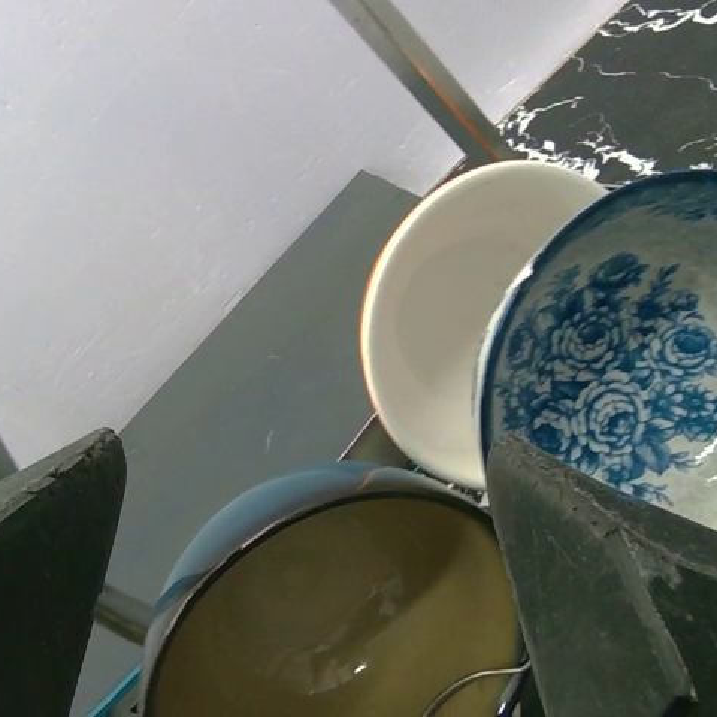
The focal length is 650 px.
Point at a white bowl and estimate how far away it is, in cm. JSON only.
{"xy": [442, 299], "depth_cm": 23.6}
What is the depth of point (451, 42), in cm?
53.5
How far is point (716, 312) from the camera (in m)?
0.202
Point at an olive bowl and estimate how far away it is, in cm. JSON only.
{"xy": [338, 628], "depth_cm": 21.6}
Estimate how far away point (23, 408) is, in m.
0.632
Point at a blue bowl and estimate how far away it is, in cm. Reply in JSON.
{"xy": [687, 359], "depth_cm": 21.0}
